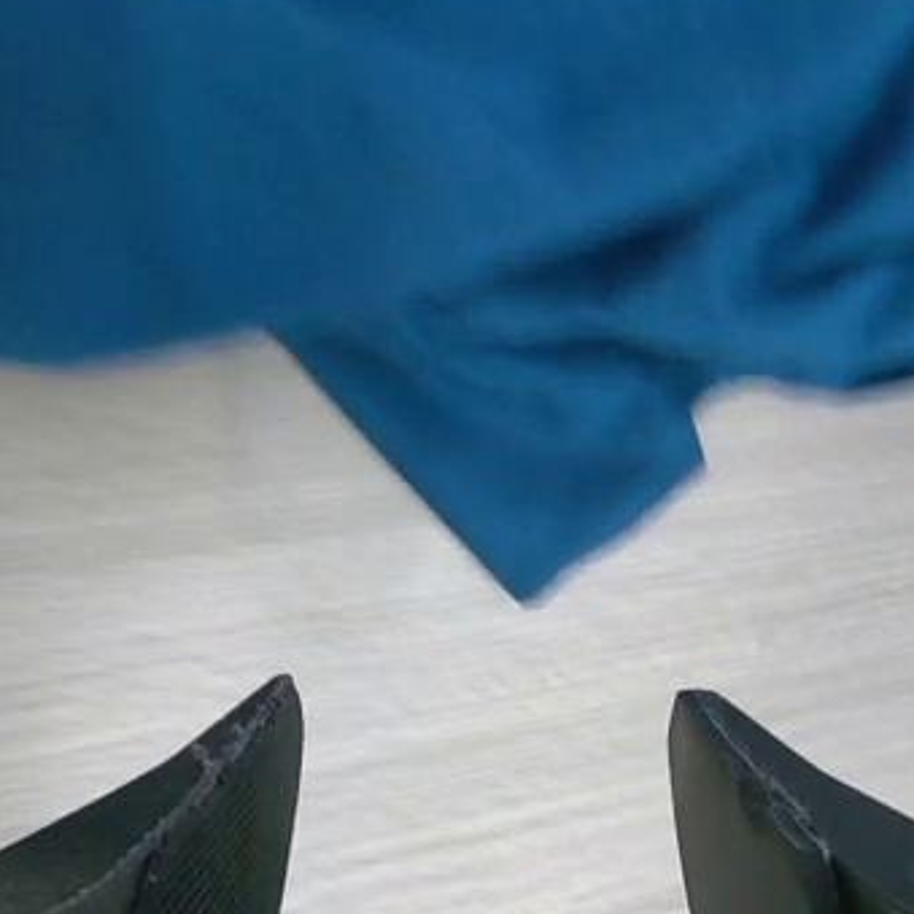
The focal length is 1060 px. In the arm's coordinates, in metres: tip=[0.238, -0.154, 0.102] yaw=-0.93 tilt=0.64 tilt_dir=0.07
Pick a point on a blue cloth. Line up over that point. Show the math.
Blue cloth: pixel (543, 165)
Going straight down, the gripper lands at: (340, 527)
Gap right in the image ≈ 0.030 m
Gap up in the image ≈ 0.072 m
Image right, in the arm's axes = (cos(yaw), sin(yaw)) = (cos(-0.93), sin(-0.93)) = (0.598, -0.802)
Image up, in the arm's axes = (-sin(yaw), cos(yaw)) = (0.802, 0.598)
Move = gap right * image right + gap up * image up = 0.030 * (0.598, -0.802) + 0.072 * (0.802, 0.598) = (0.076, 0.019) m
Goal = tip + move = (0.238, -0.154) + (0.076, 0.019) = (0.314, -0.135) m
Length of the move = sqrt(0.076^2 + 0.019^2) = 0.078 m
Already lined up (within 0.02 m)? 0.078 >= 0.02, so no
